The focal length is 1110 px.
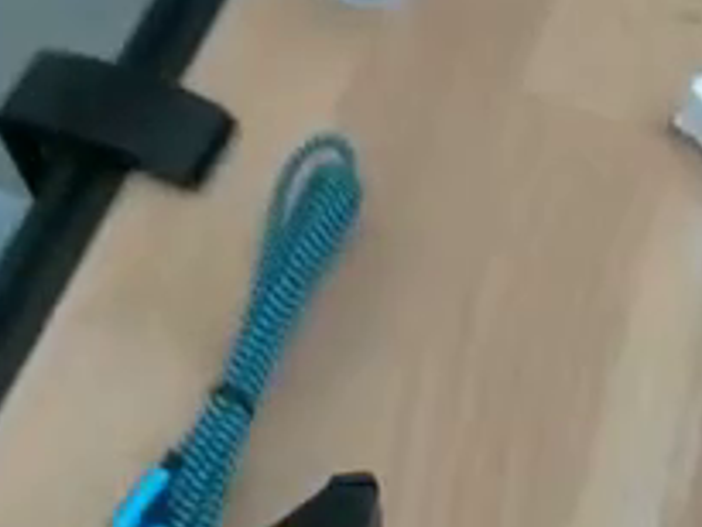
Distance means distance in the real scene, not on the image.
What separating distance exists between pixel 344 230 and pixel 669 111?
10.2 centimetres

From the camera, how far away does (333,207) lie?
29.0 cm

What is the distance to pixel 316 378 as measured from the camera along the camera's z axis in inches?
10.91

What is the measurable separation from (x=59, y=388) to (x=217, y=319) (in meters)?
0.042

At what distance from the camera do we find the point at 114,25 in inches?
55.81

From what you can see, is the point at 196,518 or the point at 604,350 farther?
the point at 604,350

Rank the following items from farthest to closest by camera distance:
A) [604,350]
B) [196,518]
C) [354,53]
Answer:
1. [354,53]
2. [604,350]
3. [196,518]

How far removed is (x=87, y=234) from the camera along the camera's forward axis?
29.9 cm

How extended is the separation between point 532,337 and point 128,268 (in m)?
0.106

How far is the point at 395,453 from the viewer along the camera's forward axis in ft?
0.875

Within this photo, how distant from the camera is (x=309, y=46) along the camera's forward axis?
0.328 m

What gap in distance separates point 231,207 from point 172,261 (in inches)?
0.86

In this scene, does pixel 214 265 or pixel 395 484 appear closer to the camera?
pixel 395 484

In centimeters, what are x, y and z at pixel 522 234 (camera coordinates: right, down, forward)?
(4.6, -0.8, 29.6)

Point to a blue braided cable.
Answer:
[244,361]

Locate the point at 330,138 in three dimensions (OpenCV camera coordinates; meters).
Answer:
(-0.005, -0.033, 0.301)

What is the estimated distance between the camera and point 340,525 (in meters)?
0.091

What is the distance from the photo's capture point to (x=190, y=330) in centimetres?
28.4
